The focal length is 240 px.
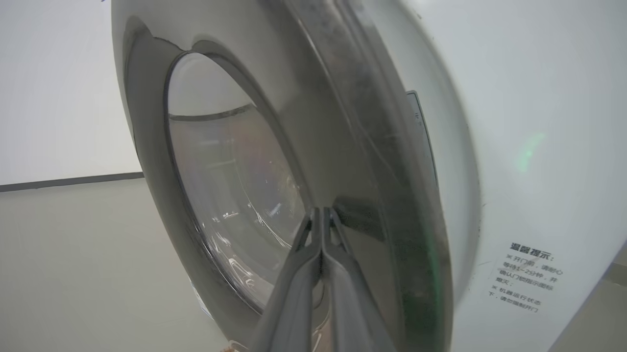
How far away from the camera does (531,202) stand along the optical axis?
126 mm

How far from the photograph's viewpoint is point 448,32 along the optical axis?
0.111m
